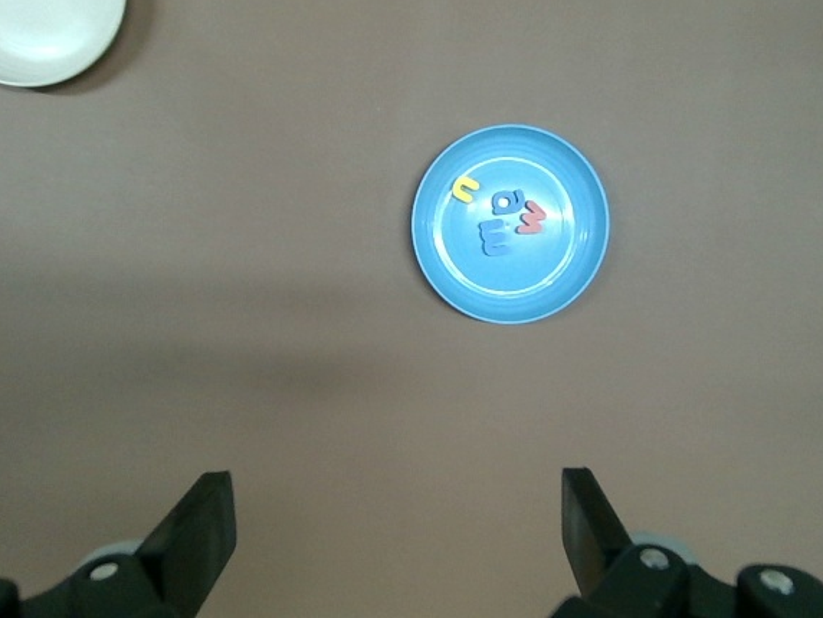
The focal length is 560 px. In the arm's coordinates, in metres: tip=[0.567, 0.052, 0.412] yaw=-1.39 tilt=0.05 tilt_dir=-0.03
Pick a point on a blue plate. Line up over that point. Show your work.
Blue plate: at (511, 208)
Spot straight below the gripper: (418, 304)
Offset right in the picture: about 0.097 m
Offset up in the picture: about 0.098 m
Picture right, in the arm's axes = (cos(yaw), sin(yaw)) = (cos(-1.39), sin(-1.39)) = (0.180, -0.984)
Picture up, in the arm's axes = (-sin(yaw), cos(yaw)) = (0.984, 0.180)
Move = offset right * picture right + offset up * picture up = 0.097 * (0.180, -0.984) + 0.098 * (0.984, 0.180) = (0.114, -0.078) m
Goal = tip + move = (0.567, 0.052) + (0.114, -0.078) = (0.681, -0.026) m
Length of the move = sqrt(0.114^2 + (-0.078)^2) = 0.138 m
Lined up already (within 0.02 m)? 0.138 >= 0.02, so no
